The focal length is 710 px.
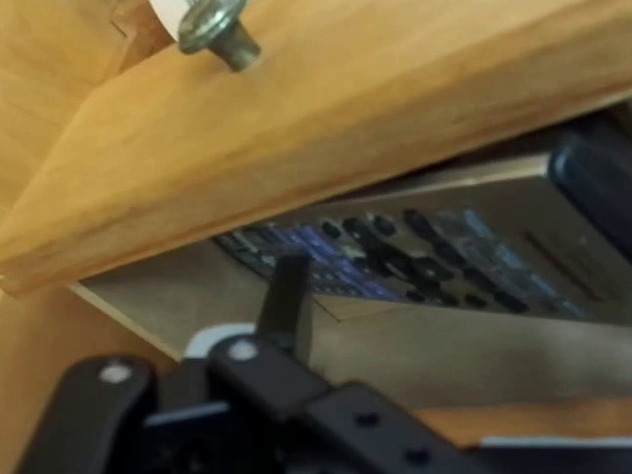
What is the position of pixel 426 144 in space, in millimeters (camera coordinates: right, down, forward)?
(21, -17, 132)

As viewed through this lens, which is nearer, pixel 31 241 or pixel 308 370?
pixel 308 370

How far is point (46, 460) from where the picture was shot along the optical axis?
0.093 m

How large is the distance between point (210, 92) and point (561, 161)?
9.8cm

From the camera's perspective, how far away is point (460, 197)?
135mm

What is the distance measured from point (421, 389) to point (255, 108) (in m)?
0.140

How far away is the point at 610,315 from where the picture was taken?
0.486 ft

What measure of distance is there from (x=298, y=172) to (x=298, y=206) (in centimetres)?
1.2

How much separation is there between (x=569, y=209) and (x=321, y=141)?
0.049 meters

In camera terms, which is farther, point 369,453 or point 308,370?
point 308,370

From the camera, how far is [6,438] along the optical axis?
314 mm

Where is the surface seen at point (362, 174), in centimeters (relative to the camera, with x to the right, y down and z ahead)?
(0.9, -1.3, 14.2)

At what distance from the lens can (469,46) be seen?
12.0 centimetres

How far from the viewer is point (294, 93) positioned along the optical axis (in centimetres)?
15.2

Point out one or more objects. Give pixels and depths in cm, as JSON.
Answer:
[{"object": "drawer-style box", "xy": [360, 145], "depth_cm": 13.7}]

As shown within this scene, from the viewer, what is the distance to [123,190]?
181 millimetres

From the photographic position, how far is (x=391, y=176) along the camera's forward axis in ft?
0.484

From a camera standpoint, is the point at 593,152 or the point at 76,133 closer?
the point at 593,152
